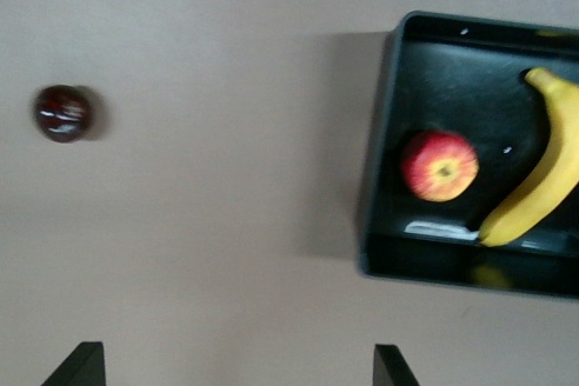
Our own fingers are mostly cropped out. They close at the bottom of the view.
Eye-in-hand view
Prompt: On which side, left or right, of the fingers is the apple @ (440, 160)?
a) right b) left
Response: a

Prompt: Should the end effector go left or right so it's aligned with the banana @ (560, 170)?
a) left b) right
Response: b

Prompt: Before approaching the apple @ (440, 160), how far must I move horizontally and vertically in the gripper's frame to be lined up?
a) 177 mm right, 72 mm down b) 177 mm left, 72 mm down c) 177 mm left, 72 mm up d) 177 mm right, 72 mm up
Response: d

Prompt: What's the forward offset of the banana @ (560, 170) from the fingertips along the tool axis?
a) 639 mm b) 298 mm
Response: b

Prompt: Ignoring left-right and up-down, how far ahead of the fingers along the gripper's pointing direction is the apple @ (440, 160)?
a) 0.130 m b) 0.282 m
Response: b

